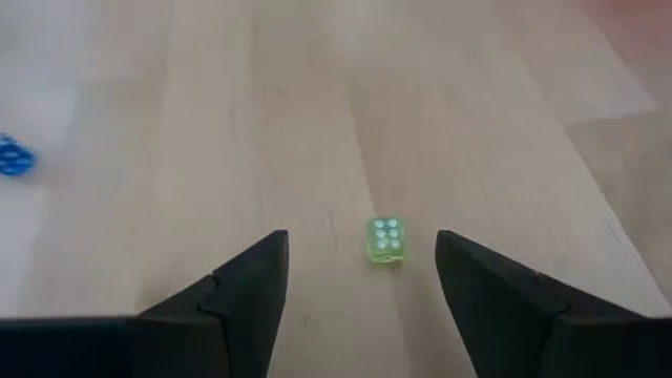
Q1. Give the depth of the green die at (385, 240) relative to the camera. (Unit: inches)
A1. The depth is 5.0 in.

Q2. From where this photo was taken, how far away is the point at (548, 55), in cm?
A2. Looks like 17.2 cm.

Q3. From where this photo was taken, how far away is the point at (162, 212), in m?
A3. It's roughly 0.142 m from the lens.

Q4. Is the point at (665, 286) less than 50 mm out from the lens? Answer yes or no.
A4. no

